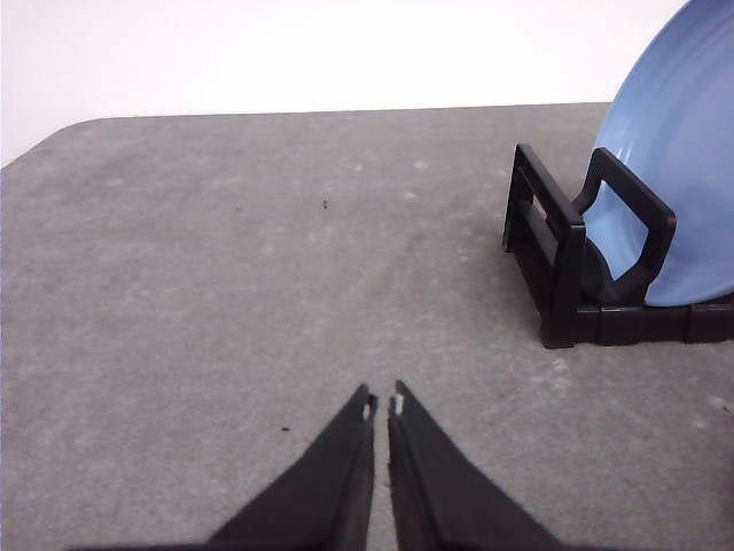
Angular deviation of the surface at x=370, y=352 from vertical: 90 degrees
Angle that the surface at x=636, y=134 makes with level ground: 59 degrees
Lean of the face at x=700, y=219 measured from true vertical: 25 degrees
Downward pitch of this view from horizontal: 34 degrees
